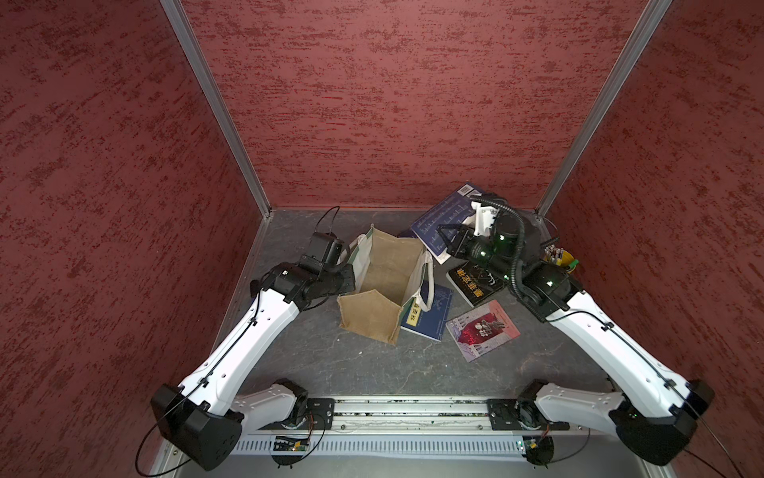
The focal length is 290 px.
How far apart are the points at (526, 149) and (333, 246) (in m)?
0.834
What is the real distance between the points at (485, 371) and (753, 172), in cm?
71.3
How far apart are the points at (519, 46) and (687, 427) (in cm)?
86.7
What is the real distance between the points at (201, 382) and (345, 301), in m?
0.359
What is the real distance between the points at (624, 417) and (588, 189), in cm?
76.3
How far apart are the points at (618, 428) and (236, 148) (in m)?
1.216
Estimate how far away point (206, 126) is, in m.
0.875
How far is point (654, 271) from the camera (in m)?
0.739
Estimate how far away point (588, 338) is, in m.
0.438
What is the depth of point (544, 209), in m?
1.235
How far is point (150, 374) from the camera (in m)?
0.672
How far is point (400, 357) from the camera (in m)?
0.850
